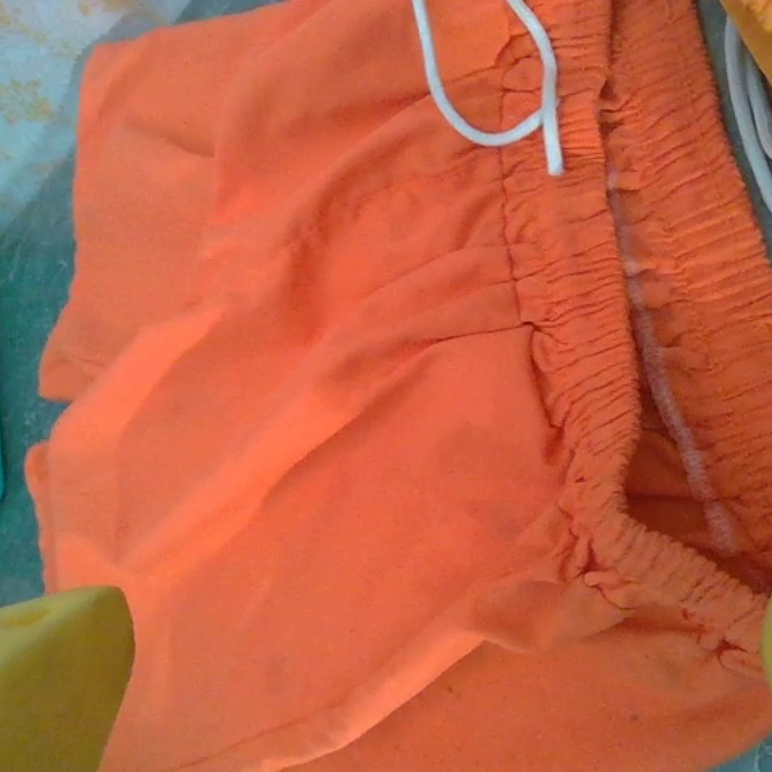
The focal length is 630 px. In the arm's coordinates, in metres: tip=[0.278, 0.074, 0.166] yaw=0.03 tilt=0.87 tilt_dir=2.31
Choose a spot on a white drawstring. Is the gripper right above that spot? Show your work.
White drawstring: at (552, 142)
Spot straight below the gripper: (682, 553)
Error right in the picture ~ -0.046 m
Error up in the picture ~ 0.151 m
Picture right, in the arm's axes = (cos(yaw), sin(yaw)) = (cos(0.03), sin(0.03)) = (1.000, 0.030)
Picture up, in the arm's axes = (-sin(yaw), cos(yaw)) = (-0.030, 1.000)
Move = error right * picture right + error up * picture up = -0.046 * (1.000, 0.030) + 0.151 * (-0.030, 1.000) = (-0.051, 0.150) m
Target = tip + move = (0.278, 0.074) + (-0.051, 0.150) = (0.227, 0.224) m
Distance to move = sqrt((-0.051)**2 + 0.150**2) = 0.158 m
Lined up (within 0.02 m)? 0.158 >= 0.02, so no
